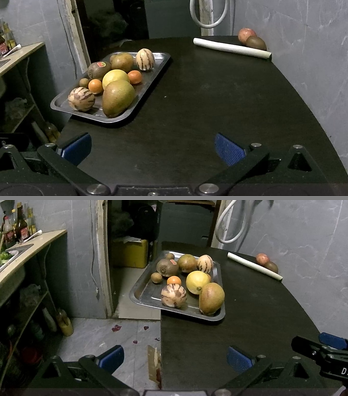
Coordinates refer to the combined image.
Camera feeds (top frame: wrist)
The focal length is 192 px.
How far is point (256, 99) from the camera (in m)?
0.336
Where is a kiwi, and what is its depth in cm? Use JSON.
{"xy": [256, 43], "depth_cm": 48.8}
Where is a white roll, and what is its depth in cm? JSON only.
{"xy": [231, 47], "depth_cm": 51.9}
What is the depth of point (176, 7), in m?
1.240
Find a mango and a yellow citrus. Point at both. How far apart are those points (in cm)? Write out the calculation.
Mango: pixel (118, 98), depth ≈ 32.9 cm
Yellow citrus: pixel (116, 77), depth ≈ 38.0 cm
Difference across the image ≈ 4.2 cm
Depth difference = 38.0 − 32.9 = 5.1 cm
Distance = √(difference across the image² + depth difference²) = √(4.2² + 5.1²) = 6.6 cm
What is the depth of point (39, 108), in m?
1.323
